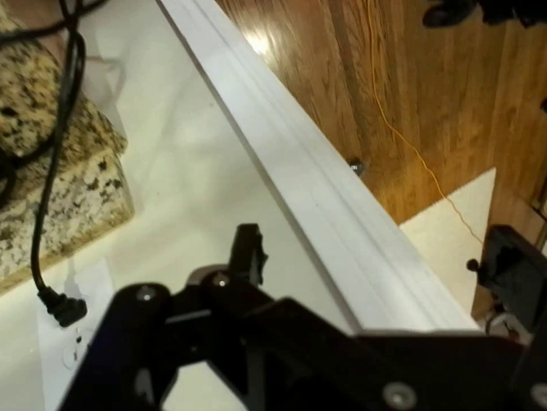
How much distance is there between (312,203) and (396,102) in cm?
191.1

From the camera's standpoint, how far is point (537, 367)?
0.239 ft

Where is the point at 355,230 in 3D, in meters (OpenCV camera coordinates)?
(0.069, 0.021, 0.346)

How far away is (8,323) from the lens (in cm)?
42.1

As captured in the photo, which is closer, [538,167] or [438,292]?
[438,292]

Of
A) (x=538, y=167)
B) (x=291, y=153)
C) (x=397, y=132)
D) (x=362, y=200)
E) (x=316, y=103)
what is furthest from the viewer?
(x=538, y=167)

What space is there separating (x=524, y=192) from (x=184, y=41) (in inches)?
145.25

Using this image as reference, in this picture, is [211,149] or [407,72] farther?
[407,72]

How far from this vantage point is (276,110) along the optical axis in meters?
0.462

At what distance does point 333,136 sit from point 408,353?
2055mm

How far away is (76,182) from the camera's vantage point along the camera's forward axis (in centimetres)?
48.1

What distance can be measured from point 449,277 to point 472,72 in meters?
2.284

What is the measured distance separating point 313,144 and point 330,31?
1.413m

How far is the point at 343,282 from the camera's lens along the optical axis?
322mm

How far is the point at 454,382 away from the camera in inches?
3.19

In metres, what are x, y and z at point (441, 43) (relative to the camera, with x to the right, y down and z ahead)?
(0.803, -0.776, 1.959)

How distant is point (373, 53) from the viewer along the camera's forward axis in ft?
6.027

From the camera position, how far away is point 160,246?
416 mm

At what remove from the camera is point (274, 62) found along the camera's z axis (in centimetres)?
166.2

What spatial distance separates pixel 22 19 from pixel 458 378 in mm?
465

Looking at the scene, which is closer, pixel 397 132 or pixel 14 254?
pixel 14 254

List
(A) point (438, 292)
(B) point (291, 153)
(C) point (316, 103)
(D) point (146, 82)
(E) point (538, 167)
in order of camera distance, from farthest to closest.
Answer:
(E) point (538, 167) → (C) point (316, 103) → (D) point (146, 82) → (B) point (291, 153) → (A) point (438, 292)

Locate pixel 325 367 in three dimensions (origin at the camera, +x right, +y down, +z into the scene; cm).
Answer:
(1.0, 3.0, 7.6)
